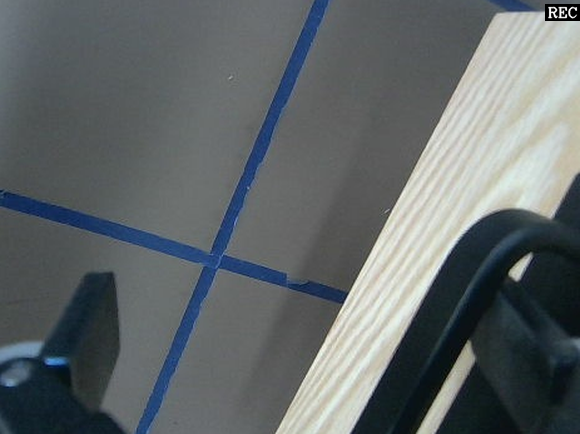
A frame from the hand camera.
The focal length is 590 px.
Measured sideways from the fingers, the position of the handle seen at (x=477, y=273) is four centimetres right.
